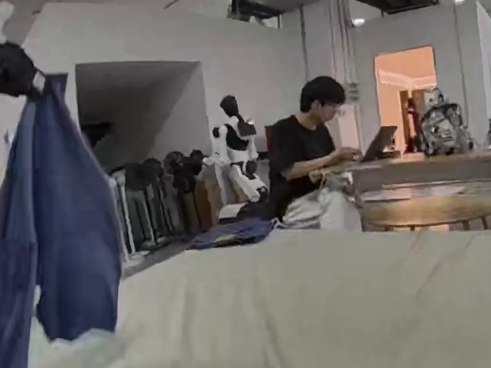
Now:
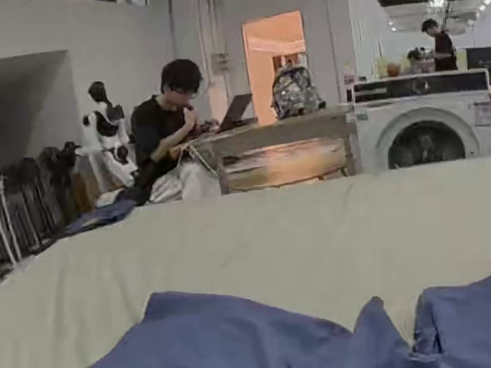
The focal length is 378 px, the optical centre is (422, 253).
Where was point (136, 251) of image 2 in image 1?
[283, 285]
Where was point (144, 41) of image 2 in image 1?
[277, 63]
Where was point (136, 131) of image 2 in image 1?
[270, 149]
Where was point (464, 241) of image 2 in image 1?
out of view
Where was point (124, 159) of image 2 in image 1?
[251, 174]
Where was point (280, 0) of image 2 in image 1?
[412, 34]
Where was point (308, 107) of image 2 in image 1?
[458, 147]
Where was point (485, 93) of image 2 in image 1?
out of view
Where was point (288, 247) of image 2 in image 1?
[486, 316]
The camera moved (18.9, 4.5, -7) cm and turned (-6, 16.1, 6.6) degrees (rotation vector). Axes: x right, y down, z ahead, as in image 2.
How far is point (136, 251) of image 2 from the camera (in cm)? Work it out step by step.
Match in image 1: (283, 285)
Lens distortion: too large to triangulate
Depth ~ 75.6 cm
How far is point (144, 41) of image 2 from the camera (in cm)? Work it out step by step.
Match in image 1: (277, 63)
Lens distortion: too large to triangulate
Depth ~ 436.8 cm
